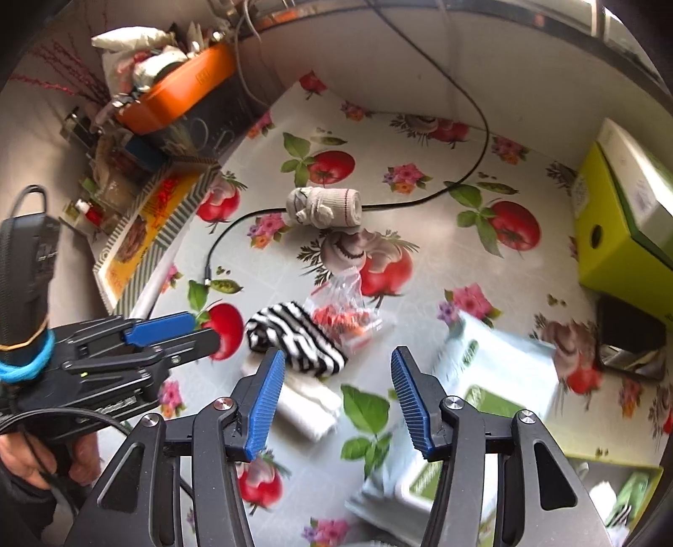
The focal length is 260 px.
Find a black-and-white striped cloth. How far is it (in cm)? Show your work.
Position in the image: (286, 327)
Edges: (252, 316), (346, 360)
Apparent span = sqrt((346 - 252)^2 + (360 - 316)^2) = 104 px
Real span ≈ 8.8 cm
Distance = focal length * real span / apparent span = 260 * 8.8 / 104 = 22.0 cm
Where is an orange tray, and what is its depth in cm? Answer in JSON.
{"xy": [171, 101], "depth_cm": 27.0}
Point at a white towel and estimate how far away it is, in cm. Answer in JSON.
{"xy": [307, 403], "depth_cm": 19.8}
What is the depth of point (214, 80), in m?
0.307
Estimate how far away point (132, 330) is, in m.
0.144
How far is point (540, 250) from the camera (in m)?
0.212
